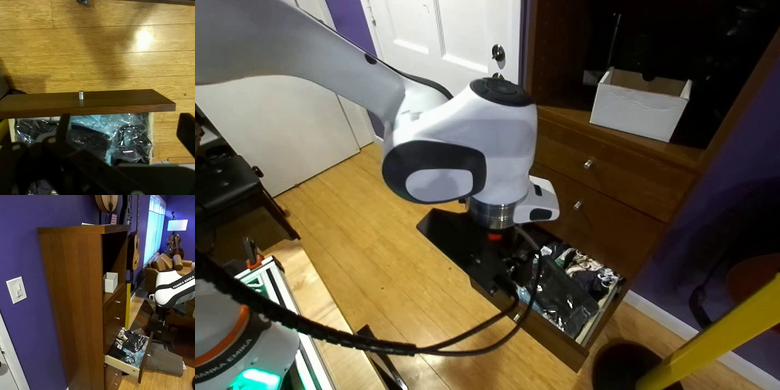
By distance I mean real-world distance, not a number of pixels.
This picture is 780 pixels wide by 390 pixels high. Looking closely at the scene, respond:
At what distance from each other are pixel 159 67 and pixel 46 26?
64.9 centimetres

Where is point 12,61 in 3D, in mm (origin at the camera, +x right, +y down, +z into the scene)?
(-453, -192, 1038)

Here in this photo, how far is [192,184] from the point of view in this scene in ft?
0.272

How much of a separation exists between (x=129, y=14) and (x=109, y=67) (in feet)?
0.949

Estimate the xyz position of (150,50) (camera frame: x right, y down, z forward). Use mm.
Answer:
(287, -254, 1093)

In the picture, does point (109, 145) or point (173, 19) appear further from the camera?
point (173, 19)

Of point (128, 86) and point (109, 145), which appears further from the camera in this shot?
point (128, 86)

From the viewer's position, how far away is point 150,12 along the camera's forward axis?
104.2 cm

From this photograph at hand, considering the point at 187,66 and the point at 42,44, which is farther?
the point at 187,66

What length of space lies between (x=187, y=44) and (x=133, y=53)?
0.948 ft

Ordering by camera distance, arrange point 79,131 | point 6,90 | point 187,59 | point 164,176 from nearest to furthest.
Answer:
point 164,176 < point 79,131 < point 6,90 < point 187,59

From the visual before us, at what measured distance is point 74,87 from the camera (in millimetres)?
1107

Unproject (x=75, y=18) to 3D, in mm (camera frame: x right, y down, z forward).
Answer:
(-113, -404, 1010)

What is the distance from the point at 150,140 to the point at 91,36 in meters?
0.749

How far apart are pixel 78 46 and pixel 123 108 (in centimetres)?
75.1

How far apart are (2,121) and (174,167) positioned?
1.077m

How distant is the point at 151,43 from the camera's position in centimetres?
108.4

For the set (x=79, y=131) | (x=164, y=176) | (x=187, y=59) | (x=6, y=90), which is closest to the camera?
(x=164, y=176)

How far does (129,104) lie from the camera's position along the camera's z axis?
37.9cm

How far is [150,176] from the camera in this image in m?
0.090

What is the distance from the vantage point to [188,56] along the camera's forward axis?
1.121 meters

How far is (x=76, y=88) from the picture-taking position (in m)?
1.110

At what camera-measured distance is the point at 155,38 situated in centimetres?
107.8
